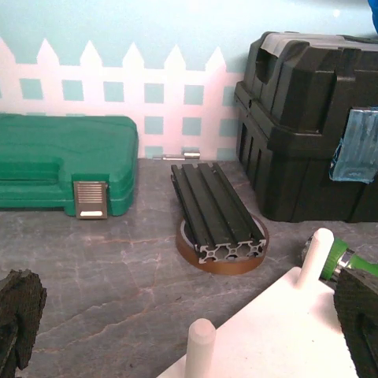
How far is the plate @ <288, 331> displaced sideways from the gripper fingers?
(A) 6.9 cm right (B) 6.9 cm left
A
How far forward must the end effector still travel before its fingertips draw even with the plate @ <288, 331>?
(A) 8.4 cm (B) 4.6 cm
A
